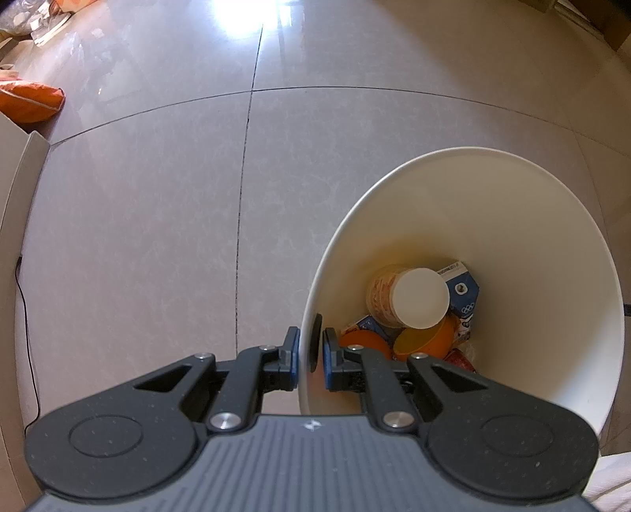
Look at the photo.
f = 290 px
So how far is the surface at [114, 253] from the surface at [321, 126] in cm? Answer in a sentence.
=> A straight line from the surface at [114, 253] to the surface at [321, 126] would be 37.9 centimeters long.
Which is the closer of the two, the surface at [321, 126] or the surface at [285, 12]? Answer in a sentence.
=> When the surface at [321, 126] and the surface at [285, 12] are compared by distance to the camera, the closer is the surface at [321, 126].
What's the camera's distance to the surface at [90, 238] in cm? Answer in a sentence.
=> The range from the camera to the surface at [90, 238] is 39.7 centimeters.
depth from camera for the surface at [137, 46]
Report lengths in cm. Answer in a sentence.
=> The surface at [137, 46] appears at a camera distance of 49.2 centimeters.
Work out how far the surface at [90, 238] is from the surface at [81, 132]. Report lengths in cm. Answer in a sentence.
=> The surface at [90, 238] and the surface at [81, 132] sit about 27.8 centimeters from each other.
Estimate the camera's range to the surface at [81, 132]. Report lengths in cm. Answer in a sentence.
=> The surface at [81, 132] sits 44.2 centimeters from the camera.
